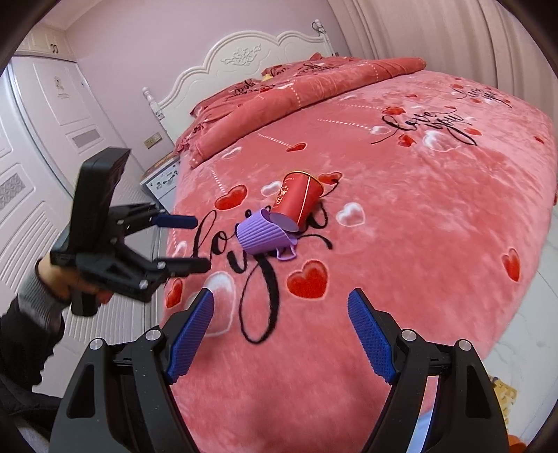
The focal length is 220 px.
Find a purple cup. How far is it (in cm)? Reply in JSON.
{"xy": [258, 235], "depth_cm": 29.8}
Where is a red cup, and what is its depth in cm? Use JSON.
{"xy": [301, 191], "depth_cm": 31.0}
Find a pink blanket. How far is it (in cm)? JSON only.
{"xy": [436, 170], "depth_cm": 30.0}
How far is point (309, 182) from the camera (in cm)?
31.9
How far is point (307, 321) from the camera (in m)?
0.227
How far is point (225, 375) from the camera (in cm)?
21.0
